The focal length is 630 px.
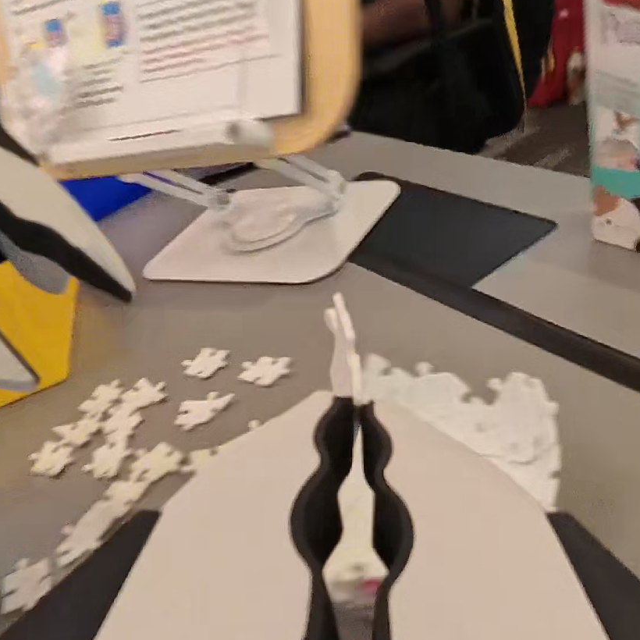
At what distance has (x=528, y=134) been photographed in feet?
7.721

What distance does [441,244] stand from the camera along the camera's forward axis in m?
0.521

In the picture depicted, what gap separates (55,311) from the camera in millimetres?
580

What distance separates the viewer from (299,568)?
0.259 ft

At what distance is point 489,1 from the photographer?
1393mm

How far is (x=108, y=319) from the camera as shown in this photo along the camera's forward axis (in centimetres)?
60.4

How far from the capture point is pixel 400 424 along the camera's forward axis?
0.113m

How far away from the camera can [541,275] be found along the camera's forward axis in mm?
442
